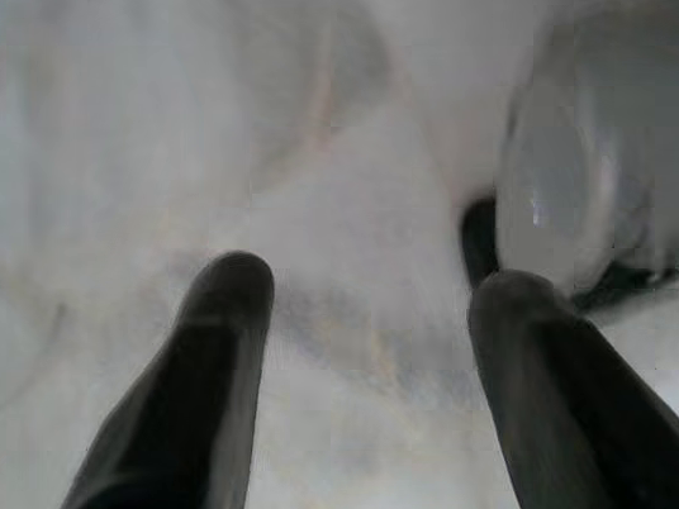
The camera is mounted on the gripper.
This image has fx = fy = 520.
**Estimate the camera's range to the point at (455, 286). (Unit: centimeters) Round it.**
56cm.

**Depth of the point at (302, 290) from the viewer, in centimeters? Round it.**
It's roughly 59cm from the lens.

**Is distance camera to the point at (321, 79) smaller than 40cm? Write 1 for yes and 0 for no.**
0

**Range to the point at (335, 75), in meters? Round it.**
0.59m or so.

